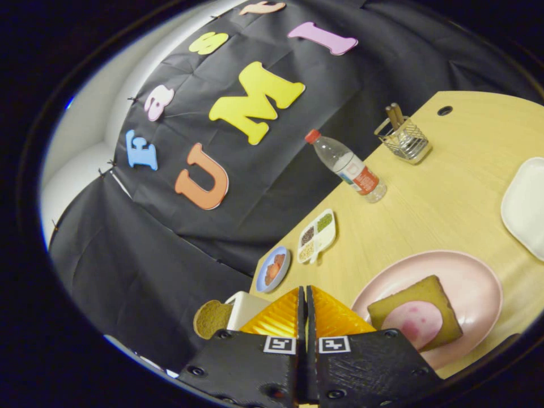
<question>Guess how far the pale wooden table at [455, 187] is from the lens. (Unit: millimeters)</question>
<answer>It's 189 mm away.</answer>
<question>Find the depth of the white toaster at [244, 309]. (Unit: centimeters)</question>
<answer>That's 23.8 cm.</answer>
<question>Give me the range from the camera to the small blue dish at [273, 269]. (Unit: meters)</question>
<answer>0.619 m from the camera.</answer>
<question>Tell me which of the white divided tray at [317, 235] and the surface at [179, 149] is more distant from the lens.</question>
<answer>The surface at [179, 149] is further away.</answer>
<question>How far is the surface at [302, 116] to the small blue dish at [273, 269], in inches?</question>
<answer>About 27.0 in apart.</answer>
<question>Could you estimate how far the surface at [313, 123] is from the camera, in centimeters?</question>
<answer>The depth is 65.9 cm.</answer>
